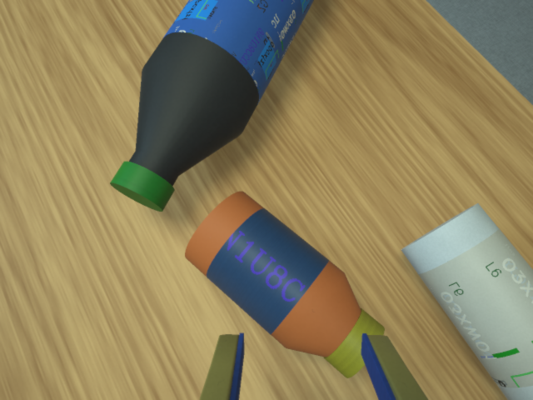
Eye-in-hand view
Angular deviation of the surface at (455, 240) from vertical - 68°
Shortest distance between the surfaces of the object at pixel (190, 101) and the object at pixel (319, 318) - 1.0 inches
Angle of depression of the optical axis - 71°
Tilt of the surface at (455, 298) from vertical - 25°
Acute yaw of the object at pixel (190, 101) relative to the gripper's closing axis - 66°
